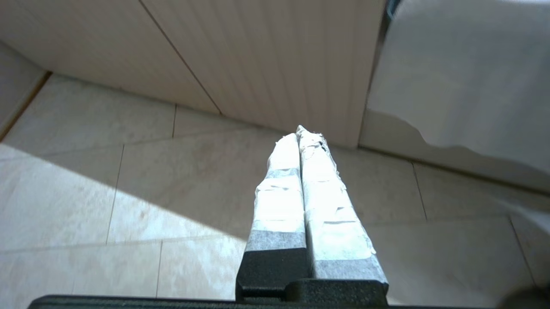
1. How much distance separates the camera from the spot at [126, 19]?
A: 119.7cm B: 40.5cm C: 83.4cm D: 58.1cm
D
2. Which of these is closer to the viewer: the spot at [339, 65] or the spot at [127, 120]?
A: the spot at [339, 65] B: the spot at [127, 120]
A
3. Can you tell how far the spot at [151, 159] is from the camera?
A: 93.8cm B: 185.3cm C: 366.2cm
A
4. Where along the depth axis is the spot at [219, 197], counting from the camera?
A: 44.3cm B: 23.4cm C: 83.8cm D: 12.4cm
C
5. Compared with the spot at [103, 238], is the spot at [158, 108] farther from the camera?
A: Yes B: No
A
6. Estimate the distance that separates the spot at [103, 238] and the spot at [127, 120].
A: 42.3cm B: 15.3cm C: 25.5cm D: 9.2cm
A
